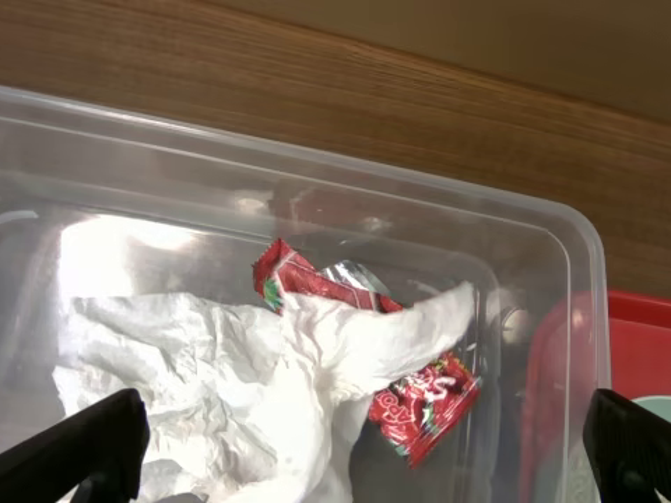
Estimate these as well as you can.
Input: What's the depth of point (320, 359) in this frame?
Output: Roughly 21.4 cm from the viewpoint.
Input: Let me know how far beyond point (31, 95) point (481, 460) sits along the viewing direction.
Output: About 6.0 cm.
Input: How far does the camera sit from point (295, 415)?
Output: Estimated at 20.8 cm.
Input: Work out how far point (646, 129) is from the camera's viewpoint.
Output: That's 30.5 cm.
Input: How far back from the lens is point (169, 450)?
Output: About 20.4 cm.
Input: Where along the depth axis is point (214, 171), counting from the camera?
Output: 19.4 cm from the camera.
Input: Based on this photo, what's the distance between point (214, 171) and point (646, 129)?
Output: Roughly 29.8 cm in a straight line.
